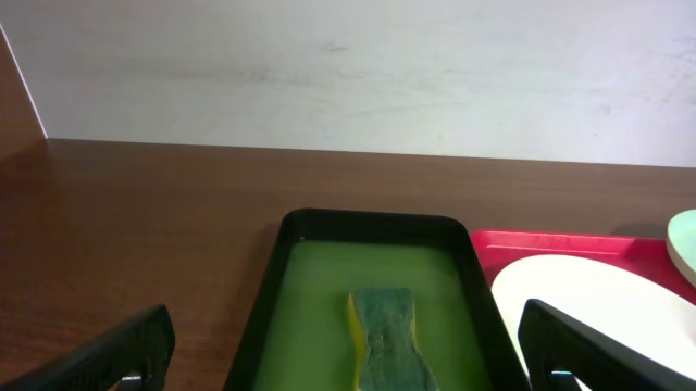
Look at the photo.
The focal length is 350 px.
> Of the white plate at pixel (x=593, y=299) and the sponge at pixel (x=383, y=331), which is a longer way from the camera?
The white plate
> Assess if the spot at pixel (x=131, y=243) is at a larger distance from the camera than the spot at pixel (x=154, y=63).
No
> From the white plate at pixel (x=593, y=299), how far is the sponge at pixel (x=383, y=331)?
8.5 inches
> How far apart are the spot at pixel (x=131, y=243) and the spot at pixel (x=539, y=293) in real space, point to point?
16.7 inches
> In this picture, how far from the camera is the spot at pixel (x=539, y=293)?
13.1 inches
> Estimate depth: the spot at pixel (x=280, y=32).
21.4 inches
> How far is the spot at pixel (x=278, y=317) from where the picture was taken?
11.7 inches
